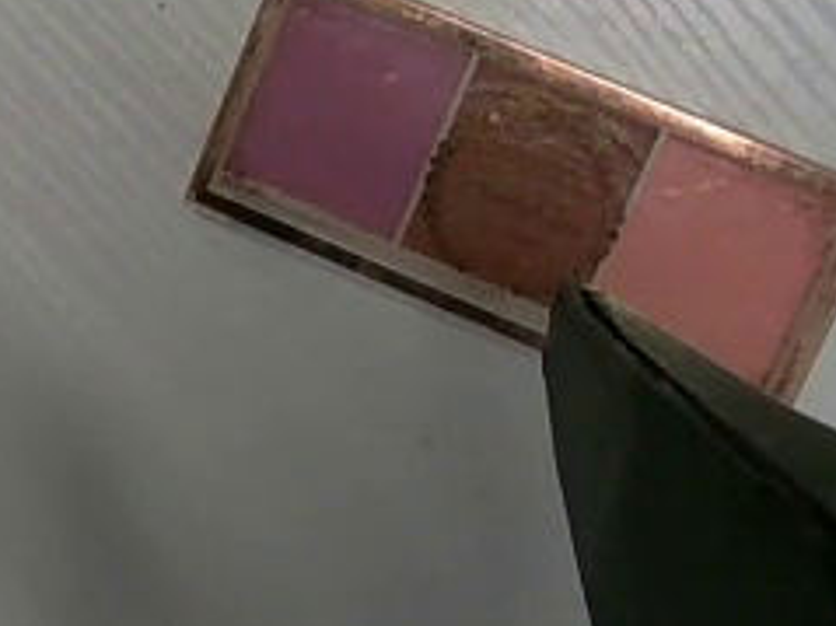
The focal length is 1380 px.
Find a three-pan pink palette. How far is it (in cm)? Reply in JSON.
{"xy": [533, 183], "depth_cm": 22.9}
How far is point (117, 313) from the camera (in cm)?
24.6
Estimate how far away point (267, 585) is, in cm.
24.7
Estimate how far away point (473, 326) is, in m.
0.237
